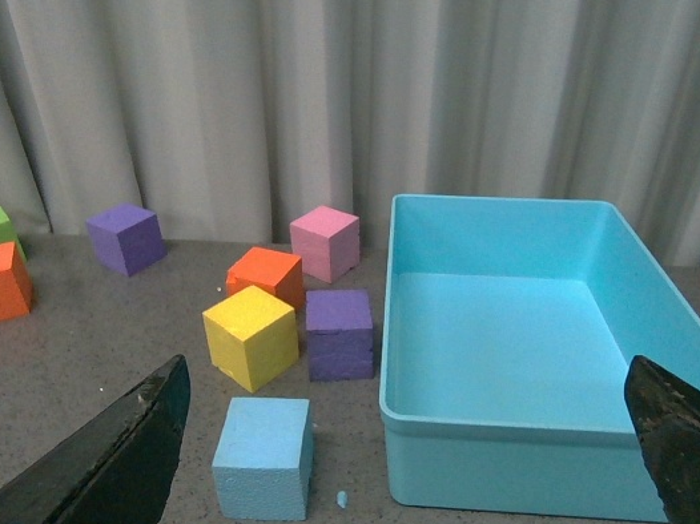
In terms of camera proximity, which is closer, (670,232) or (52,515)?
(52,515)

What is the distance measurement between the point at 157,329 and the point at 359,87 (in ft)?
1.19

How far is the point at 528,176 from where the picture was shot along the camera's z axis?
645mm

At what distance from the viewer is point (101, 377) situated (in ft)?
1.64

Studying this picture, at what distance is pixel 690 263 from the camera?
680 mm

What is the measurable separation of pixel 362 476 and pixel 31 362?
0.35m

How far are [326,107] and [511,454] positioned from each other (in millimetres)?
425

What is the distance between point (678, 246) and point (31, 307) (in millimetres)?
790

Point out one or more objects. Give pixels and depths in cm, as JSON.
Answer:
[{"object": "smooth blue block", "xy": [264, 456], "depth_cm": 35.5}, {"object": "yellow block", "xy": [250, 334], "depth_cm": 44.9}, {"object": "purple block", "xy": [342, 333], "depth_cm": 46.1}]

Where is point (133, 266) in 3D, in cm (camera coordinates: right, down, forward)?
(-26.4, 0.6, 64.9)

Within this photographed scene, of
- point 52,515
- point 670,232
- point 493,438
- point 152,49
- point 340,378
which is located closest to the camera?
point 52,515

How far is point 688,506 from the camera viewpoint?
0.274 feet

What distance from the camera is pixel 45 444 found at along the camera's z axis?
433 mm

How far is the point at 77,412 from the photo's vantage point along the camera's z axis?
461 mm

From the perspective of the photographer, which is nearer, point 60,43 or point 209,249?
point 60,43

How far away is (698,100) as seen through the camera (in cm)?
60.6

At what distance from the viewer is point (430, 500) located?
373mm

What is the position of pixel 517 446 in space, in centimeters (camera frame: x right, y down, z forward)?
(10.3, 11.4, 32.8)
